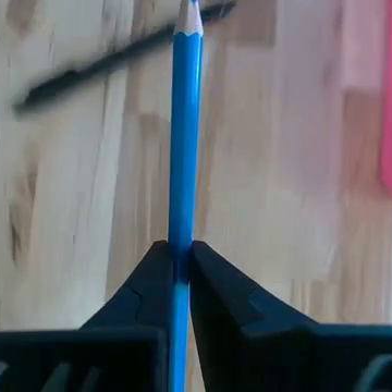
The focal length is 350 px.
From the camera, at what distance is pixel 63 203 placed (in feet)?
0.62

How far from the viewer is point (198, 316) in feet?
0.29

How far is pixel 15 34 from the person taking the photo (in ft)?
0.63

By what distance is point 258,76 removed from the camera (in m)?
0.22

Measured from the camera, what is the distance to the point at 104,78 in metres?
0.20

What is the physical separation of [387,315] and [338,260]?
0.141 feet

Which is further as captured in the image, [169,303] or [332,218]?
[332,218]

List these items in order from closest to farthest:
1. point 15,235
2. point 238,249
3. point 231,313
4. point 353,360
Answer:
point 353,360 → point 231,313 → point 15,235 → point 238,249

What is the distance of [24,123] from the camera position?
0.19 metres

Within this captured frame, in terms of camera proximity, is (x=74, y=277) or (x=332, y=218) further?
(x=332, y=218)

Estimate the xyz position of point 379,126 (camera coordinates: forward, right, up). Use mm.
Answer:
(234, 112, 43)

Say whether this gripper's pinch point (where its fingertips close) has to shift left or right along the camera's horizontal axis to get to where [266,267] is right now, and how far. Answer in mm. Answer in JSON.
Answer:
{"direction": "right", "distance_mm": 43}

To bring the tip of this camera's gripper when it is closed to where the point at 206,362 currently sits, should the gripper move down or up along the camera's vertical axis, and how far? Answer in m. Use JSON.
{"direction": "down", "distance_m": 0.019}

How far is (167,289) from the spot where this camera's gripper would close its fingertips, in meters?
0.04

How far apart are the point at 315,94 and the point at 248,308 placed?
191 millimetres

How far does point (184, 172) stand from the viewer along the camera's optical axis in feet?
0.31

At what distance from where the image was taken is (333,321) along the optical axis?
0.708 feet

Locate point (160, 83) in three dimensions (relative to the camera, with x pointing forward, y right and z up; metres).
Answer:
(0.208, -0.021, 0.067)

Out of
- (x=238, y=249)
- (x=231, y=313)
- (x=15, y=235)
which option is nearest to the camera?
(x=231, y=313)

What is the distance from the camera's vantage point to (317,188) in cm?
22.2

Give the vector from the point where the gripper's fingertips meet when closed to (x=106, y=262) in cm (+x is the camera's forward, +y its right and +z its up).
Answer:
(8.2, -4.6, -1.8)

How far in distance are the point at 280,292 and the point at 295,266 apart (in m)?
0.02

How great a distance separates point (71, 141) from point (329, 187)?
15.5 centimetres

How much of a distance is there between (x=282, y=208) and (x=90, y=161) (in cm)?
11.5

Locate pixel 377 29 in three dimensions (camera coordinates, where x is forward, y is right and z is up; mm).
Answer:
(241, 114, 107)

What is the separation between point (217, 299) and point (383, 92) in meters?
0.22

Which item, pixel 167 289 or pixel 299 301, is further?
pixel 299 301
